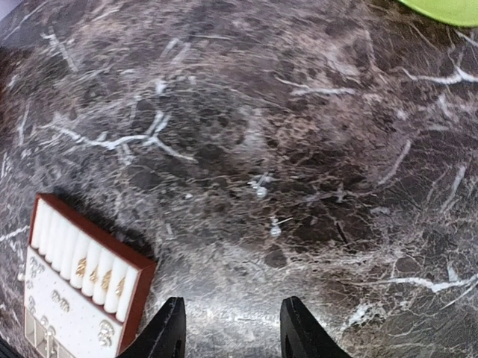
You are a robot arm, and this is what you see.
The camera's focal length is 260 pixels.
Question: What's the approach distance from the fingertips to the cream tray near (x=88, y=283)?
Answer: Roughly 2.7 in

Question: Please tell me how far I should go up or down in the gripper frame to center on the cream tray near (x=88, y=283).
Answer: 3.0 in down

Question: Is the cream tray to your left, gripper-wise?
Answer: Yep

